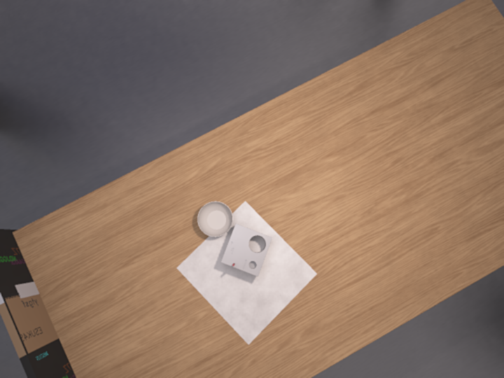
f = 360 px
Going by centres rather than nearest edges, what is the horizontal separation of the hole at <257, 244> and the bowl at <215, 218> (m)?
0.146 m
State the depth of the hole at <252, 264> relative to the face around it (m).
0.021 m
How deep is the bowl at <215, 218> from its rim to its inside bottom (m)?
0.047 m
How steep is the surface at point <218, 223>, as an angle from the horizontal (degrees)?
0°
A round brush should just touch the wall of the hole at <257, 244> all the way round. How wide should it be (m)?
0.051 m
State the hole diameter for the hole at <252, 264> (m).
0.022 m
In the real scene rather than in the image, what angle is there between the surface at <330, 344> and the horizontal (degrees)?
0°
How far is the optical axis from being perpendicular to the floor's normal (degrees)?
82°
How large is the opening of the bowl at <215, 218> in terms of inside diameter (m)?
0.104 m
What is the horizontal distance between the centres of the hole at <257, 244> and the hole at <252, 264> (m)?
0.061 m
